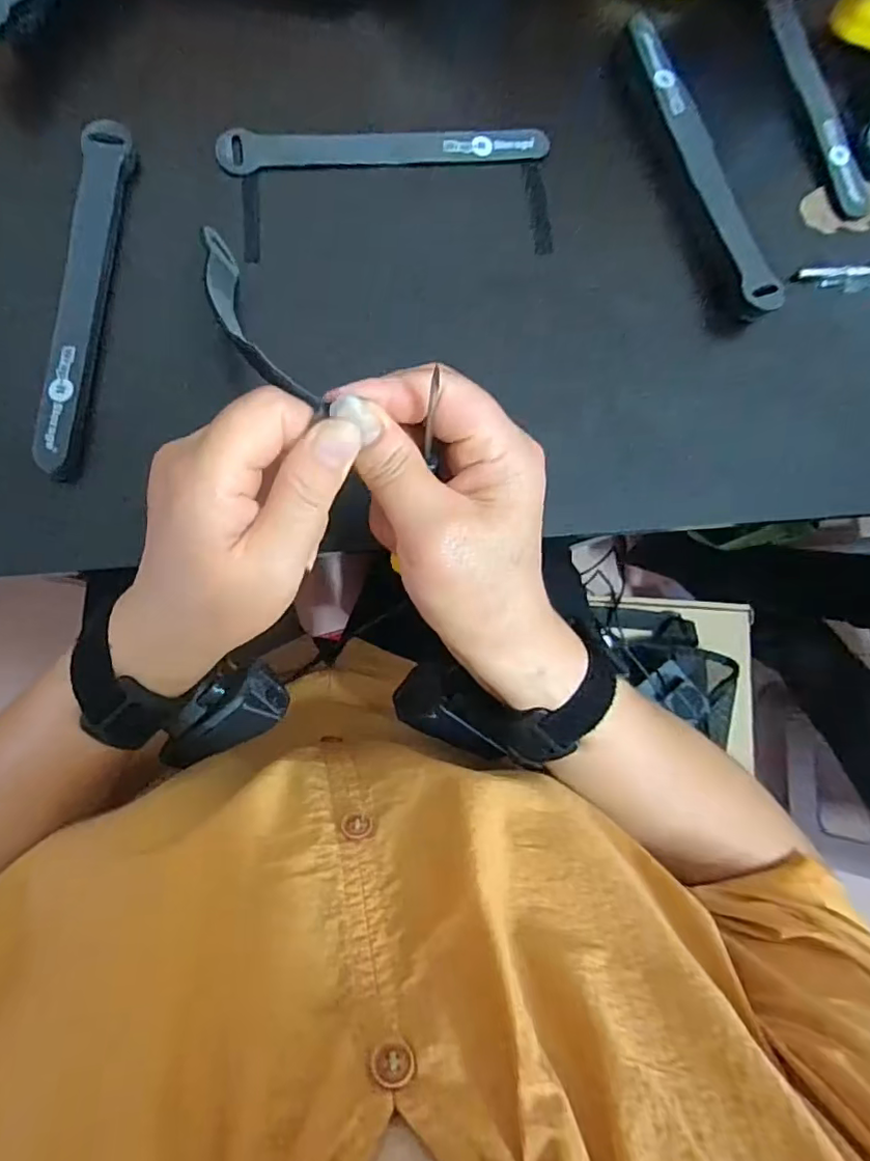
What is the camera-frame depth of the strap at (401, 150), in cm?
36.2
